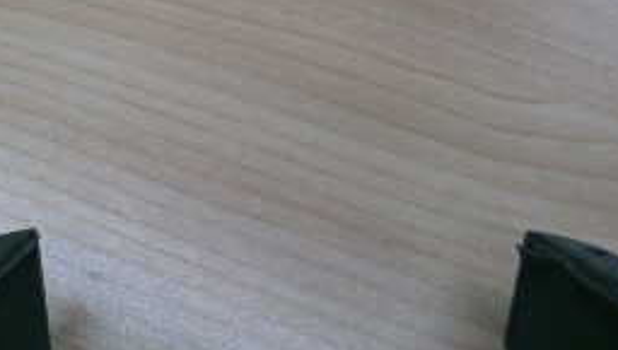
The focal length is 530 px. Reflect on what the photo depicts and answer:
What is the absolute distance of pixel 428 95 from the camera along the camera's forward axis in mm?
138

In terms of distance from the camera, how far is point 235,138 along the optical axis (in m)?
0.124

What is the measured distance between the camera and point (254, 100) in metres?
0.130

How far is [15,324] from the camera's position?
69 mm

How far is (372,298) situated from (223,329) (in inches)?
1.23

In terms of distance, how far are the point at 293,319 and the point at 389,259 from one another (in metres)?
0.025

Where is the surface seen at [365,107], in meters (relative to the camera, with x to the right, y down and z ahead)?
(0.013, -0.016, 0.134)

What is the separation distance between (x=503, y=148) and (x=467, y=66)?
25 millimetres

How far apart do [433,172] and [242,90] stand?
4.9cm

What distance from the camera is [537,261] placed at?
0.084 meters

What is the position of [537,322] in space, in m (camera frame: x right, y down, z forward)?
(0.035, 0.023, 0.085)

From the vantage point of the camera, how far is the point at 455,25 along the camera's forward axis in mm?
152

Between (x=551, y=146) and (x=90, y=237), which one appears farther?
(x=551, y=146)

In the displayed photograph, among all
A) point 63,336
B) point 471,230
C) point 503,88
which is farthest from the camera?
point 503,88

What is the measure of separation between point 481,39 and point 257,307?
0.095 metres

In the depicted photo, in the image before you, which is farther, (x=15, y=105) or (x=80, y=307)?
(x=15, y=105)

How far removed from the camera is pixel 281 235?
11.3 centimetres

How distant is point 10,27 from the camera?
132 millimetres

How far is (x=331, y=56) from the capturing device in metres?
0.141

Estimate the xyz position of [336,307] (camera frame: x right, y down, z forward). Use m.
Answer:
(0.005, 0.027, 0.106)

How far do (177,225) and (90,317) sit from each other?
2.6 centimetres

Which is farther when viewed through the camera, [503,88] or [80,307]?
[503,88]

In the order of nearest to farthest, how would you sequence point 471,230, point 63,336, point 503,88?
point 63,336
point 471,230
point 503,88
